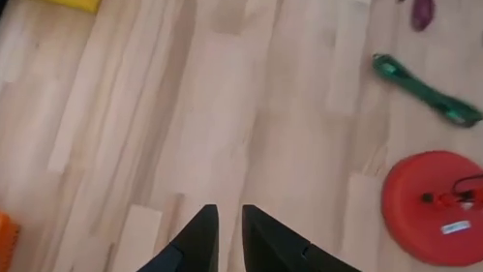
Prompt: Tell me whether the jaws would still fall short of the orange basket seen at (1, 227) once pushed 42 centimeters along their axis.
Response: No

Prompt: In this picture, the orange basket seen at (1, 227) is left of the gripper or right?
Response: From the hand's current position, the orange basket seen at (1, 227) is to the left.

